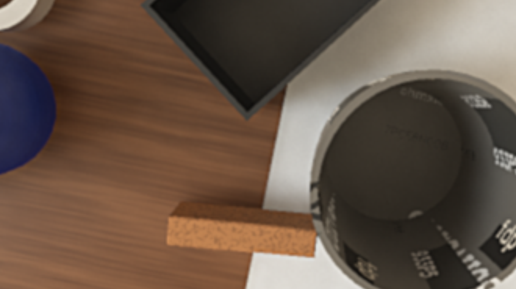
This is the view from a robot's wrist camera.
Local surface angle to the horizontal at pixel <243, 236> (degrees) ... 0
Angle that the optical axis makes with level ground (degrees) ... 81
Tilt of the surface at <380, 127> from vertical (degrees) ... 90
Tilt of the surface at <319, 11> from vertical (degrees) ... 90
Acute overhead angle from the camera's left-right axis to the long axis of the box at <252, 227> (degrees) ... 5
